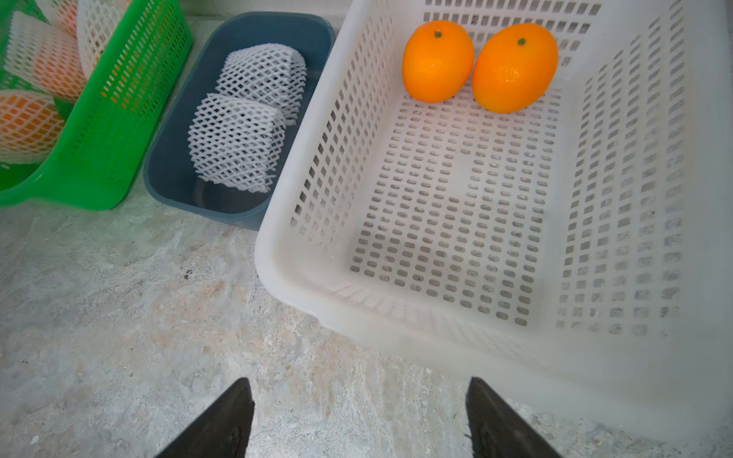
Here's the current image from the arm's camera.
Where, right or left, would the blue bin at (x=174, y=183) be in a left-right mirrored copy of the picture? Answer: Right
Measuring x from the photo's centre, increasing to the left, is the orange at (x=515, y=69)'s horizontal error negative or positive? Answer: Negative
